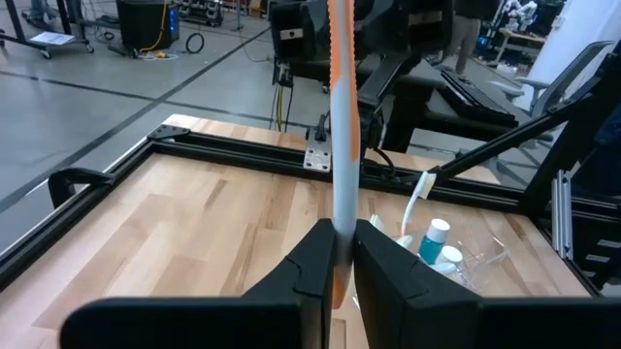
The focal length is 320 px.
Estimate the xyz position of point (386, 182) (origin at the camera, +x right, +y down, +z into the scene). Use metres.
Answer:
(0.136, 0.010, 0.583)

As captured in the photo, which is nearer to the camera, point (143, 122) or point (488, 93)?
point (488, 93)

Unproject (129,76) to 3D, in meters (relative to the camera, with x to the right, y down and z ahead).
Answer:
(-1.877, -1.036, 3.182)

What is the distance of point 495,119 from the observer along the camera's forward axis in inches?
32.38

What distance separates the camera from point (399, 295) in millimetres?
61

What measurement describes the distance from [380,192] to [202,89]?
3.044 m

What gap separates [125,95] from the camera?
2.796m

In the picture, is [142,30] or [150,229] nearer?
[150,229]

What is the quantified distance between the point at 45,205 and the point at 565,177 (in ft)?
6.744

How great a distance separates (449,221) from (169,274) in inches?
17.48

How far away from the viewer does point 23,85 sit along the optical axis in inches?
103.51

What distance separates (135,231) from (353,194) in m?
0.407

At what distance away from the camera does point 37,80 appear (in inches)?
108.06

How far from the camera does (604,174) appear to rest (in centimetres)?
127.4

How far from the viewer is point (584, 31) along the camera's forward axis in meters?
2.966

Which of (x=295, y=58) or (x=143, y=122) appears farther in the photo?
(x=143, y=122)

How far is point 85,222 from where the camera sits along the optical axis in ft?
1.350
